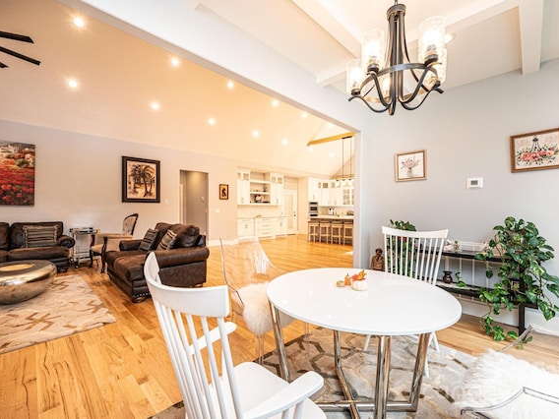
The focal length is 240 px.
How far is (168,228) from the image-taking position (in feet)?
13.0

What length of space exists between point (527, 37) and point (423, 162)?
1.41 meters

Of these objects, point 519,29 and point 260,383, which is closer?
point 260,383

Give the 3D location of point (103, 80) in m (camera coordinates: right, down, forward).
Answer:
(-3.17, -2.33, 4.40)

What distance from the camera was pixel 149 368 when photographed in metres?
1.77

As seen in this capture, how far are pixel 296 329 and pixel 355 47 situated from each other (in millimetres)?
2699

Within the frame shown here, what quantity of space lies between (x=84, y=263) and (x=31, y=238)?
3.40 feet

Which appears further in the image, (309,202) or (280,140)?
(309,202)

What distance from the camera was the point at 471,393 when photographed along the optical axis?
1.00m

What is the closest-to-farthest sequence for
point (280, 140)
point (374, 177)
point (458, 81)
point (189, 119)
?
point (458, 81)
point (374, 177)
point (189, 119)
point (280, 140)

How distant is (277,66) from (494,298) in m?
2.96

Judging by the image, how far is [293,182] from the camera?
10.4m

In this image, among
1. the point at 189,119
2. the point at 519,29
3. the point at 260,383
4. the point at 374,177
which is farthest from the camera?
the point at 189,119

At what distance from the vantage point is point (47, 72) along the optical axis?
13.2 ft

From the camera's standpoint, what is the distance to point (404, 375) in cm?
170

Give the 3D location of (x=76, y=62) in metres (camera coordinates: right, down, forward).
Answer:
(-3.31, -2.40, 3.98)

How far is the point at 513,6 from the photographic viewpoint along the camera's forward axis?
64.8 inches

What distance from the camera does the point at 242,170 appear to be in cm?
818

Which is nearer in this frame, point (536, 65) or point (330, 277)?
point (330, 277)

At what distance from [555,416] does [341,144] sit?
910cm

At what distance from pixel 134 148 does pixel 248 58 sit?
15.7ft

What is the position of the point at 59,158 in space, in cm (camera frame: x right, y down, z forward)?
(-438, -101, 486)

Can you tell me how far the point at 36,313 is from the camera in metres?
2.63
